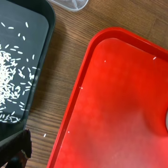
How far does the arm still need to advance before the fingertips are even with the shallow black rectangular tray seen at <45, 28>? (in meters) Roughly is fine.
Roughly 0.16 meters
sideways offset the shallow black rectangular tray seen at <45, 28> vs gripper
(in meters) Roughly is fine.
0.09 meters to the left
vertical distance from gripper axis to the shallow black rectangular tray seen at <45, 28> (tool frame)? (in meters) Roughly is fine.
0.05 meters up
